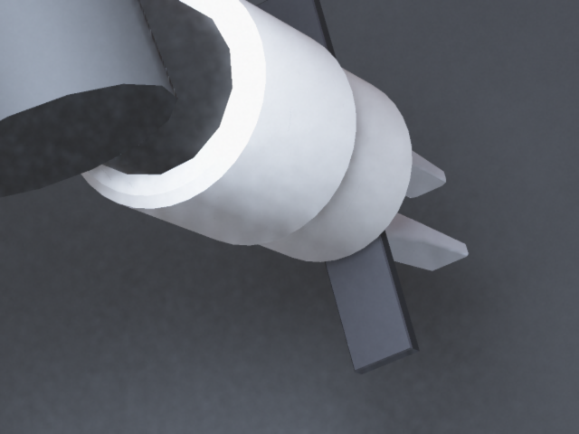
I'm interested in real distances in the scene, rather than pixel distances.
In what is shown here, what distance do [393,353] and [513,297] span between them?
234 millimetres

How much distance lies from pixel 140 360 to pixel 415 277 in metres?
0.120

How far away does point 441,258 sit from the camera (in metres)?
0.730

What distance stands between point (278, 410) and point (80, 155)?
346 mm

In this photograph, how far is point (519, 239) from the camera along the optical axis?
88.5 centimetres

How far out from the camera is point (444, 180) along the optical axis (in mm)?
747

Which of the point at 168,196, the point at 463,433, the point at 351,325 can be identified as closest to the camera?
the point at 168,196

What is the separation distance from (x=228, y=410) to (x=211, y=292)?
50 mm

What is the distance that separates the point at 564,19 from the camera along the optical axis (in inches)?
35.84

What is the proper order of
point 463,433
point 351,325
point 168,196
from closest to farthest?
1. point 168,196
2. point 351,325
3. point 463,433

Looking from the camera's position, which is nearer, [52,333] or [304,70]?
[304,70]

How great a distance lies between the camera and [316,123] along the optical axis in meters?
0.600

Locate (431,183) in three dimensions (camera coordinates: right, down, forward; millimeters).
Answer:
(50, -12, 746)

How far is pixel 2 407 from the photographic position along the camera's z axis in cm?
86.5

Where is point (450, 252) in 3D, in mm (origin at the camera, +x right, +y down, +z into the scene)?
(56, 12, 727)

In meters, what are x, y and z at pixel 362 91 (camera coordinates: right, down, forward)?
(0.022, -0.038, 0.644)

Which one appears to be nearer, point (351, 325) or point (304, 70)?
point (304, 70)

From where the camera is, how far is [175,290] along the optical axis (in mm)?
879

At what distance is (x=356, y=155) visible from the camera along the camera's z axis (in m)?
0.629

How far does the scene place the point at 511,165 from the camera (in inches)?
35.18

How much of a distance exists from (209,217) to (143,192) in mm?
23

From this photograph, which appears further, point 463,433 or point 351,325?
point 463,433
